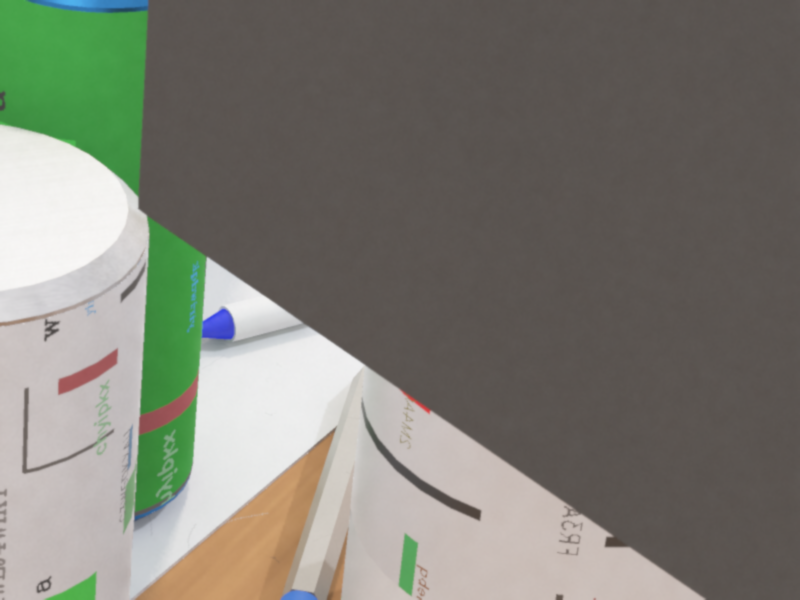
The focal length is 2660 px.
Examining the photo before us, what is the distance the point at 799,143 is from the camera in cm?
31.0

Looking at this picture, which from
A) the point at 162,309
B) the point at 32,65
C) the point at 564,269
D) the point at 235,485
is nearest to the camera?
the point at 564,269

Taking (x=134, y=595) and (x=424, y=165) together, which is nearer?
(x=424, y=165)

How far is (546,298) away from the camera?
1.154ft

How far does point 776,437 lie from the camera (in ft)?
1.07

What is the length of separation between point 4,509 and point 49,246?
0.161ft

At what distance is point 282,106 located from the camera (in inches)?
15.09

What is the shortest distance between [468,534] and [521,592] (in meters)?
0.01

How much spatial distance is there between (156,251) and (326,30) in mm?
194

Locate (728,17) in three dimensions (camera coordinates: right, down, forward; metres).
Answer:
(0.039, -0.033, 0.313)

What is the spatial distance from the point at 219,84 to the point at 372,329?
0.145 ft

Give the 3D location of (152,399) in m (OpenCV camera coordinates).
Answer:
(-0.054, 0.022, 0.578)

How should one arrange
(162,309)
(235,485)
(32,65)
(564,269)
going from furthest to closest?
(235,485), (162,309), (32,65), (564,269)

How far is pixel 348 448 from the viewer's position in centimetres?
61.5

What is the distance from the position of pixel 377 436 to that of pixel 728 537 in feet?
0.61

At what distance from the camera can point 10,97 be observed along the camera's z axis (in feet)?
1.76

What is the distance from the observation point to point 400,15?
35.8cm

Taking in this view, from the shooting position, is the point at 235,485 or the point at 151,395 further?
the point at 235,485

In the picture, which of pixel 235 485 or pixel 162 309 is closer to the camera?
pixel 162 309

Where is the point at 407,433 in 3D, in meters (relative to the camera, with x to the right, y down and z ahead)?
(0.001, 0.025, 0.506)

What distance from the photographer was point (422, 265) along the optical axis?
36.9cm

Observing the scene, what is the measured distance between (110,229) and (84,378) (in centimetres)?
2.8

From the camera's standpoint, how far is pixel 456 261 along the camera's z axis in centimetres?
36.4
